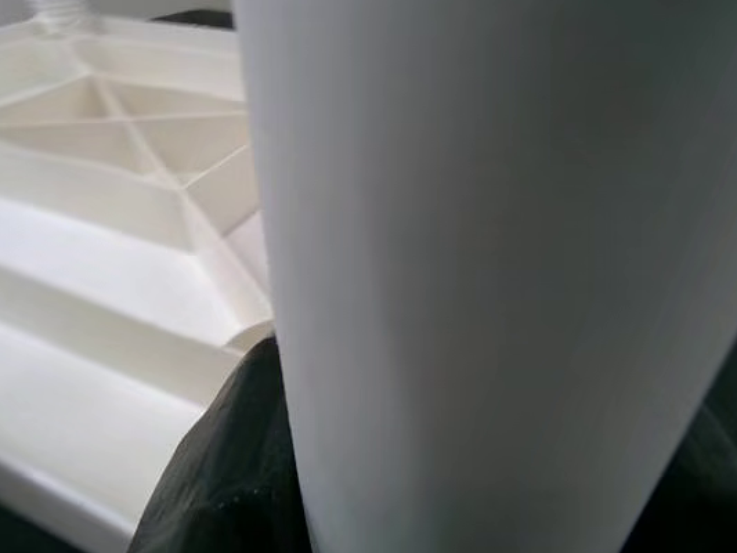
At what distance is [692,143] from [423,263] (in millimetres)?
23

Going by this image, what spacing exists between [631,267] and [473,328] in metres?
0.014

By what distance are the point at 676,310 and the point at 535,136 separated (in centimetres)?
2.2

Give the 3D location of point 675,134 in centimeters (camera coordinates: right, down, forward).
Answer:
(2.3, -1.1, 4.0)

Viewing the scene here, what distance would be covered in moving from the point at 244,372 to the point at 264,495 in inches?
0.64

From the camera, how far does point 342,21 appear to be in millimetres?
42

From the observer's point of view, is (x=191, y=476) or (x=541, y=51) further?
(x=191, y=476)

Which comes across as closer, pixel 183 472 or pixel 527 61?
pixel 527 61

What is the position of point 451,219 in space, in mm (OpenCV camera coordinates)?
(7, -5, 45)

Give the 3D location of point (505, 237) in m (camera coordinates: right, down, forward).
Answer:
(0.011, -0.003, 0.045)

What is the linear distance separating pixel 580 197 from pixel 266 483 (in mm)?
42

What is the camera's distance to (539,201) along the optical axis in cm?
4.3

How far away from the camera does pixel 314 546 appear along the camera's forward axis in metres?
0.063

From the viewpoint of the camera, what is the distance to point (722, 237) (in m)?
0.045

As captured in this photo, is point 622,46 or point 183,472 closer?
point 622,46

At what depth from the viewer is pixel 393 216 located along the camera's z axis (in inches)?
1.86

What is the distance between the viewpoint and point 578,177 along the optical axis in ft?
0.137

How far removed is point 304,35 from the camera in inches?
1.73

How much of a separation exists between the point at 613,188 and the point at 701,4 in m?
0.013

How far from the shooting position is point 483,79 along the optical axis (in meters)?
0.040

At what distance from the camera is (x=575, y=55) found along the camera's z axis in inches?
1.49
